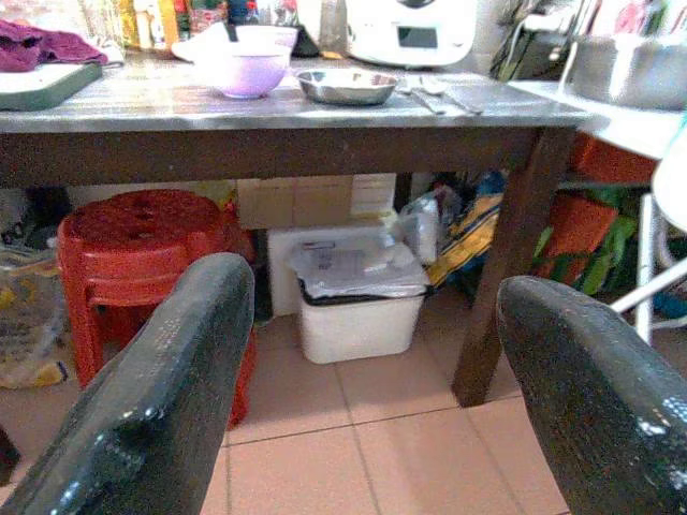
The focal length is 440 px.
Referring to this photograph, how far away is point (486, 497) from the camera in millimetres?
901

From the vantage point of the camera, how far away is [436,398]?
110.5cm

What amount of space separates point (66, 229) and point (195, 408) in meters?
0.888

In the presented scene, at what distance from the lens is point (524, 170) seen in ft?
2.511

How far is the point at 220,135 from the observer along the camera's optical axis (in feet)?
1.912

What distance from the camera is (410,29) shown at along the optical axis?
95.6 centimetres

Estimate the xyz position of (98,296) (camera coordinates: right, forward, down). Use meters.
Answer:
(-0.451, 0.773, 0.072)

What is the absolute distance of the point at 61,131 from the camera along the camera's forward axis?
0.517 meters

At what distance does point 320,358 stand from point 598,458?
1136 mm

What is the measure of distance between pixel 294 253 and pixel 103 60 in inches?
23.05

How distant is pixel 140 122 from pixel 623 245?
1305mm

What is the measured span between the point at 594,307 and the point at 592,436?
22 millimetres

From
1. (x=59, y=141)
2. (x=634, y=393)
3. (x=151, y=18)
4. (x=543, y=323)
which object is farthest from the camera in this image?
(x=151, y=18)

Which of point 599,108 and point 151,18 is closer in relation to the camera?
point 599,108

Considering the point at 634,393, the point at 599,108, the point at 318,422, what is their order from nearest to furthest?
the point at 634,393 < the point at 599,108 < the point at 318,422

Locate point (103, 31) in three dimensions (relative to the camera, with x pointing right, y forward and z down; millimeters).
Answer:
(-521, 910, -474)

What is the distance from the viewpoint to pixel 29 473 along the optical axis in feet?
0.177

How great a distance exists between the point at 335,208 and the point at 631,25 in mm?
792

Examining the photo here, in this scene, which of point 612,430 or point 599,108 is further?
point 599,108

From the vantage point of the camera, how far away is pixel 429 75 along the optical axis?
36.46 inches

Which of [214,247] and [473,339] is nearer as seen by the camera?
[214,247]

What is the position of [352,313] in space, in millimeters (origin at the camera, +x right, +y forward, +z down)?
(5, 1091, 143)

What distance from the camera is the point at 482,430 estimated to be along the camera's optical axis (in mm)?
1033
